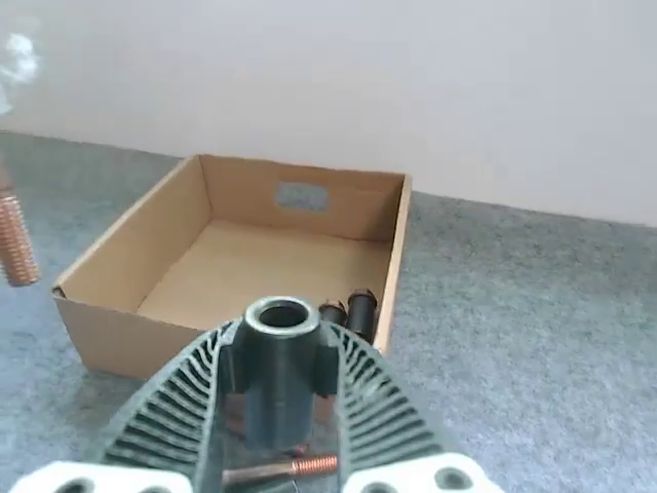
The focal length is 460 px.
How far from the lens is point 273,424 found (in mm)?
116

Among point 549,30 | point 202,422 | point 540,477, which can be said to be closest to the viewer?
point 202,422

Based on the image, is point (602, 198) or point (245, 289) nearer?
point (245, 289)

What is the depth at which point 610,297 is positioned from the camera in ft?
1.14

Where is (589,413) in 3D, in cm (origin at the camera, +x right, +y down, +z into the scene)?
(14.5, 9.6, 26.6)

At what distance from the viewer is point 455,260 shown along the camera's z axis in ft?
1.24

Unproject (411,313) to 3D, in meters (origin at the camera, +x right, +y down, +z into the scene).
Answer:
(0.053, 0.048, 0.328)

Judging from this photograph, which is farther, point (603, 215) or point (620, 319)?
point (603, 215)

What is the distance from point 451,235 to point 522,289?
3.15 inches

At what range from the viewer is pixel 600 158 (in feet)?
1.33

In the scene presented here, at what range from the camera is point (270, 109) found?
18.88 inches

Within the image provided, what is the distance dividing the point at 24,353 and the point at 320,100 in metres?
0.32

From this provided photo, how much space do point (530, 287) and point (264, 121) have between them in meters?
0.31

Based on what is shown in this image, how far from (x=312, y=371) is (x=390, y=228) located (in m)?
0.28

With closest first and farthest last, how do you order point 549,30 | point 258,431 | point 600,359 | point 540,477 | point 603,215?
point 258,431, point 540,477, point 600,359, point 549,30, point 603,215

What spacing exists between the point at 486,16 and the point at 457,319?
0.24 m

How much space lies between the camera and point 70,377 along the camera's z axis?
292 millimetres

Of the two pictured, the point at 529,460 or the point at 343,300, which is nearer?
the point at 529,460

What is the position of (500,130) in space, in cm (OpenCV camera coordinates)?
(14.8, -10.4, 41.9)

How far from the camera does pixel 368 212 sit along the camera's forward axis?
1.261 ft

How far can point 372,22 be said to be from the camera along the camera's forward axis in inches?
15.69

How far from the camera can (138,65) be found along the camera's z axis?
49.8cm

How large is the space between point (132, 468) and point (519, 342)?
11.04 inches
